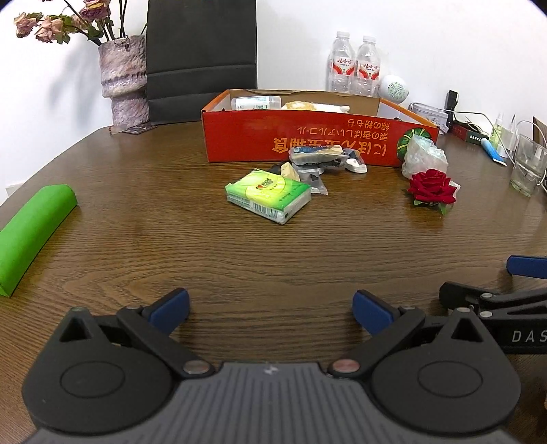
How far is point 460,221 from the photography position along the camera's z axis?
23.3 centimetres

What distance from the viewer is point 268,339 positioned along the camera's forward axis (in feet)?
0.454

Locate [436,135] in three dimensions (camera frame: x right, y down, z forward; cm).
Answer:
(23.2, -13.6, 29.6)

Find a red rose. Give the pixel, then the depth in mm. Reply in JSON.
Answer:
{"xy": [431, 187], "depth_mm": 238}

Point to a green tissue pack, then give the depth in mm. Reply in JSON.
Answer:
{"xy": [268, 196], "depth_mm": 220}

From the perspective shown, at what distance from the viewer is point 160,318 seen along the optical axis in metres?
0.105

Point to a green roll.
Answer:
(30, 232)

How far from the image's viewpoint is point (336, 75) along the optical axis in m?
0.527

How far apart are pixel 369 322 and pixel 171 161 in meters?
0.327

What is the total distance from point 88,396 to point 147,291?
13.1cm

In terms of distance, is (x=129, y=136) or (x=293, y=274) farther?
(x=129, y=136)

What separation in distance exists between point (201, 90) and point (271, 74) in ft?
0.650

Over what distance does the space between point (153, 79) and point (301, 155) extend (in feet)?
1.429

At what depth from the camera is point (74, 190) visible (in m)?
0.286

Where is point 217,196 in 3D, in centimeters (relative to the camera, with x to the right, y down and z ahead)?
(-5.9, -3.5, 25.9)

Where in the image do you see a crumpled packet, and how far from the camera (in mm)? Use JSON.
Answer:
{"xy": [320, 158], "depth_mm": 275}

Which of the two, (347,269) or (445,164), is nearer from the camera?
(347,269)

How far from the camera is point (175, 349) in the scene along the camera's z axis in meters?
0.067

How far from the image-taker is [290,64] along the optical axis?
1.813 feet

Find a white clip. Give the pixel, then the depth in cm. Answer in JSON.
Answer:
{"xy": [356, 167], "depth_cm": 30.5}

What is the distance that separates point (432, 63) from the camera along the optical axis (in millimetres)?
514

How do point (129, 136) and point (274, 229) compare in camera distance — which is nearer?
point (274, 229)

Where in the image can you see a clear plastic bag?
(423, 155)
